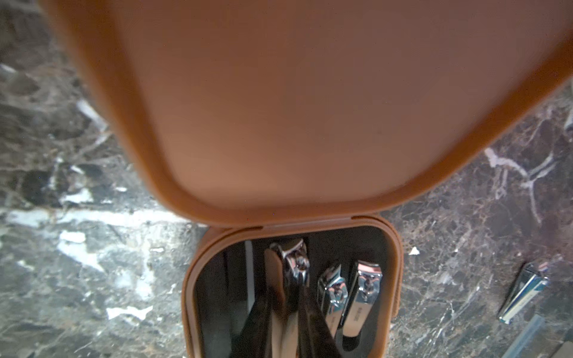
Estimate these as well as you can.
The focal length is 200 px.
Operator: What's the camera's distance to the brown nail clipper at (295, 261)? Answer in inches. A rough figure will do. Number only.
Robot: 4
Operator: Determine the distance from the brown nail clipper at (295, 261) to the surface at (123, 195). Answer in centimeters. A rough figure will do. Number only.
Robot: 8
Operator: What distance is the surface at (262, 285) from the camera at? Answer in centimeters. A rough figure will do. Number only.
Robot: 10
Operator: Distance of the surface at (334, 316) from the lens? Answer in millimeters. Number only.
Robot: 98
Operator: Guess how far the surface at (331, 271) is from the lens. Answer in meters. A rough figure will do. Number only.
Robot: 0.10
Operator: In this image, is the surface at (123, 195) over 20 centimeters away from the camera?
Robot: No.
